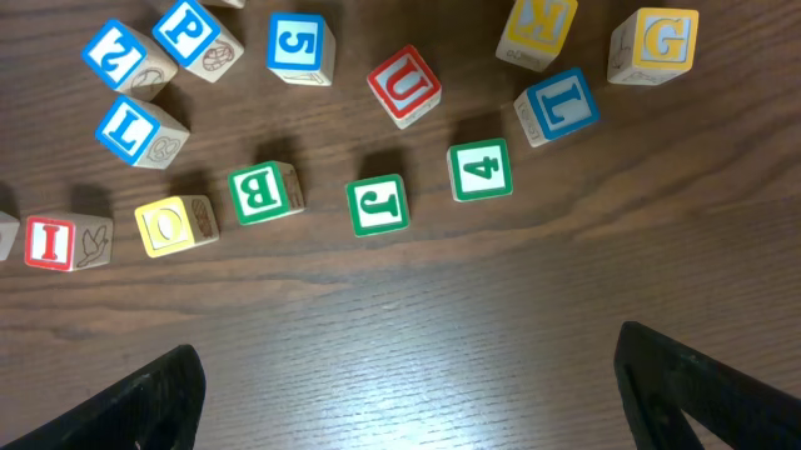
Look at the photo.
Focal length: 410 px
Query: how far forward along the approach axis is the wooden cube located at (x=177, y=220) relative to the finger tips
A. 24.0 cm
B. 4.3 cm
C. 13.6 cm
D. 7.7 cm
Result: C
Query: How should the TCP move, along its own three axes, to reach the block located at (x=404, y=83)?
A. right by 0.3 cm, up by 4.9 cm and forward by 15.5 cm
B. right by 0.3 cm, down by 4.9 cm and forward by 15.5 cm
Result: A
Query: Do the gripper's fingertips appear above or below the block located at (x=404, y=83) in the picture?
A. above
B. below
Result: B
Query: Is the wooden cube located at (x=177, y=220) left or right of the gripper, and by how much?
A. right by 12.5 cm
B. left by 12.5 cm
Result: B
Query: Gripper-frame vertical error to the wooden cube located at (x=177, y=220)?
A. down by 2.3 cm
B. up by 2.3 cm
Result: A
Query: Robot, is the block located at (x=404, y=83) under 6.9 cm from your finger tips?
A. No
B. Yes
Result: A
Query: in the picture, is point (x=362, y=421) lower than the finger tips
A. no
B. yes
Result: B
